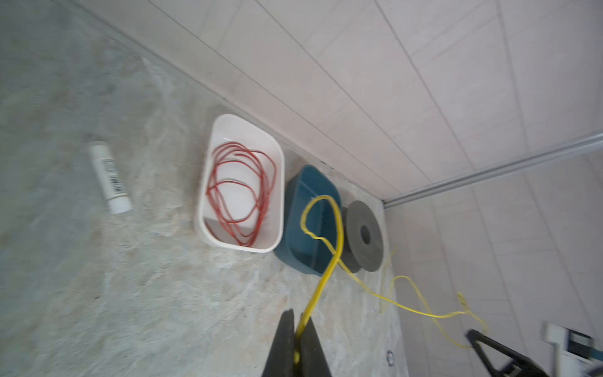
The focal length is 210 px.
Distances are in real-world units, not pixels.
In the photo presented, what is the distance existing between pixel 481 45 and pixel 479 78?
8.0cm

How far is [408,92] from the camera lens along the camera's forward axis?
1.614ft

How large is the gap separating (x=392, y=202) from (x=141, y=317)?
0.95m

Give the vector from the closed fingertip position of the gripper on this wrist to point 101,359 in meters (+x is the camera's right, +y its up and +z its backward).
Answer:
(-0.232, -0.130, -0.162)

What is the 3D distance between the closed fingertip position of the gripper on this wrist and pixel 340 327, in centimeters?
53.8

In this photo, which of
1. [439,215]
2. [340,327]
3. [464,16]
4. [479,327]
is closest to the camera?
[464,16]

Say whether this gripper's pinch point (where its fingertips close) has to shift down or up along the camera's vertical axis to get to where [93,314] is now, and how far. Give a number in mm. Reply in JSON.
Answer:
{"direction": "down", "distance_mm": 81}

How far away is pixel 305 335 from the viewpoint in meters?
0.08

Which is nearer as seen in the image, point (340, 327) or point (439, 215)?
point (340, 327)

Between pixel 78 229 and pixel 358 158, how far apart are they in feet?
2.29

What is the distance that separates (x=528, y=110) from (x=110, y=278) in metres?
0.92

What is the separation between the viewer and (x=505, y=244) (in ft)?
2.17

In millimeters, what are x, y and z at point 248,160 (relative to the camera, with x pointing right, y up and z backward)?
(-100, 86, -485)

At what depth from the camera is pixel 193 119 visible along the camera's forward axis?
0.43 m

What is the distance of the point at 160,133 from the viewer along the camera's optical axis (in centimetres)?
37.7

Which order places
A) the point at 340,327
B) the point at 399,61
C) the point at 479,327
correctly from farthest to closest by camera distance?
the point at 479,327 > the point at 340,327 > the point at 399,61

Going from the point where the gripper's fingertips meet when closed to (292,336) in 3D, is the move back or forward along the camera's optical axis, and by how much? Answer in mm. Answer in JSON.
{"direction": "back", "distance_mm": 18}

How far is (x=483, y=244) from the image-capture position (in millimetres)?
700

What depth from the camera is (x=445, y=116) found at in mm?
548

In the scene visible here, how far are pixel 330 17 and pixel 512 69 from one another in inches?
15.68

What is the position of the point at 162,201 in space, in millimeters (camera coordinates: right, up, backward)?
(-213, 0, -349)

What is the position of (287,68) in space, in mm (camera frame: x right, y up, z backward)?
(-8, 266, -452)

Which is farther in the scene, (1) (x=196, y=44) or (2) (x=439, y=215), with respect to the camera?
(2) (x=439, y=215)

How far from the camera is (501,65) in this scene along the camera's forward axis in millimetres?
429

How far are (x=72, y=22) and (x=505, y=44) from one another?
0.75 m

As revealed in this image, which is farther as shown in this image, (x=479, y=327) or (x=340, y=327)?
(x=479, y=327)

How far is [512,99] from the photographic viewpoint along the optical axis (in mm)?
496
